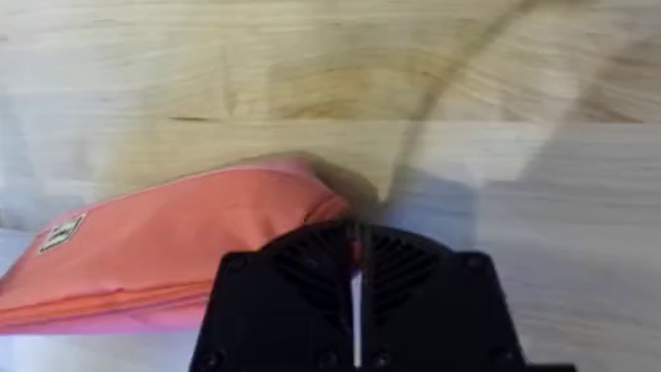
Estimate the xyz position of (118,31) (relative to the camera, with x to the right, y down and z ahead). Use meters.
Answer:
(-0.133, -0.098, 0.312)

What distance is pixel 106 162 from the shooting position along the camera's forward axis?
34.0 centimetres

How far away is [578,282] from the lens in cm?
21.9

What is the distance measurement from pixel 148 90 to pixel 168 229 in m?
0.117

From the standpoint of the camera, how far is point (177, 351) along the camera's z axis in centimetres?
34.6

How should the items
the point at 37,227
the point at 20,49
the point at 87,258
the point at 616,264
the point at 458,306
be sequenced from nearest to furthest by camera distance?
the point at 458,306 < the point at 616,264 < the point at 87,258 < the point at 20,49 < the point at 37,227

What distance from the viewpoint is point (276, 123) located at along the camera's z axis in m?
0.274

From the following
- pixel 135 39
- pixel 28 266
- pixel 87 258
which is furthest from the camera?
pixel 135 39

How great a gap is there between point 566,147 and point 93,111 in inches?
11.63

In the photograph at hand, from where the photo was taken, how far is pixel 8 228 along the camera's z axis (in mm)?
404

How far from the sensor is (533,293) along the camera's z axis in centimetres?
22.9

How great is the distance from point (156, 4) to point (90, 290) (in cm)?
17.0

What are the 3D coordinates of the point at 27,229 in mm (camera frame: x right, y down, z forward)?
(-240, 35, 394)

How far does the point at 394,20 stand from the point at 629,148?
12.1 cm

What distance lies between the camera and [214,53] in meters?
0.283

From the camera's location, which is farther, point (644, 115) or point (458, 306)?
point (644, 115)

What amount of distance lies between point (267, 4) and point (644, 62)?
7.19 inches

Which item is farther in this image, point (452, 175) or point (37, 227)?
point (37, 227)

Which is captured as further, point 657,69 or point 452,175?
point 452,175

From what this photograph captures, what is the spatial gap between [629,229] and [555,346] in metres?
0.067

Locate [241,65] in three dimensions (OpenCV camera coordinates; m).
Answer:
(-0.050, -0.068, 0.277)

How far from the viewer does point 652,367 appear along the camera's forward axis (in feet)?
0.696

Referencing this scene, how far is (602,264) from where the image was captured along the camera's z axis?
213 mm
